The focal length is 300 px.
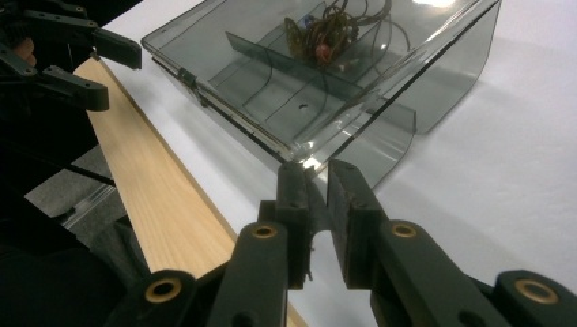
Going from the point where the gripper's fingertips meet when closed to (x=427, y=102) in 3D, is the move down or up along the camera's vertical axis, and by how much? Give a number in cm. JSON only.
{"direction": "up", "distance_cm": 3.7}

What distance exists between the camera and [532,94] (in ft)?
0.483

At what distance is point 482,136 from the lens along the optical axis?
0.470 feet

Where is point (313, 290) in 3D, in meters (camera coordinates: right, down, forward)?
(0.011, 0.054, 0.126)

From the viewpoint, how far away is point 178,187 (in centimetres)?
22.5

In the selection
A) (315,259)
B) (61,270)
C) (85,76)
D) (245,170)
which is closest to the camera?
(315,259)

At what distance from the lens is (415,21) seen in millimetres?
170

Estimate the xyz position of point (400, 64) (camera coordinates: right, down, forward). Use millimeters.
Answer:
(46, -40, 119)

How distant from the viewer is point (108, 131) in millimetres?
313

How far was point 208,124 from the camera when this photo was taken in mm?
222

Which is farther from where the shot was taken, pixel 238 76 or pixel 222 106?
pixel 238 76

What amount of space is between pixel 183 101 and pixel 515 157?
0.234 metres

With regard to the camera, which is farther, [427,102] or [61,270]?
[61,270]

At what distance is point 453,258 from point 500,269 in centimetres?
1.5

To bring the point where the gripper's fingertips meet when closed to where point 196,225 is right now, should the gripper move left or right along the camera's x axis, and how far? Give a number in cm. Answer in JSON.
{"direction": "left", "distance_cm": 6.9}

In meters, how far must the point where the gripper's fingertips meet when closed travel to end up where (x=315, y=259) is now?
0.041

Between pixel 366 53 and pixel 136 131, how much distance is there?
0.749ft

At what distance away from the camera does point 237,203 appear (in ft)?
0.552

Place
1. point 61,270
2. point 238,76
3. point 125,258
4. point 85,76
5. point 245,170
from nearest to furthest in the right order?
1. point 245,170
2. point 238,76
3. point 61,270
4. point 125,258
5. point 85,76

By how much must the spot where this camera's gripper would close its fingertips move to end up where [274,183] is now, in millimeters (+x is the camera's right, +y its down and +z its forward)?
(-16, 2, 55)

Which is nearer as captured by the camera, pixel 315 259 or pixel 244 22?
pixel 315 259

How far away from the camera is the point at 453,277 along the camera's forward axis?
52mm

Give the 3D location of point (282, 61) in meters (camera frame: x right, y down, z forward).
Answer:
(-0.003, -0.069, 0.199)

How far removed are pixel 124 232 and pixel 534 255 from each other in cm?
36.4

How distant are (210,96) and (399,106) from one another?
0.092 metres

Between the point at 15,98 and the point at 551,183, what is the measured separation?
0.321m

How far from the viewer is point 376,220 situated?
0.072m
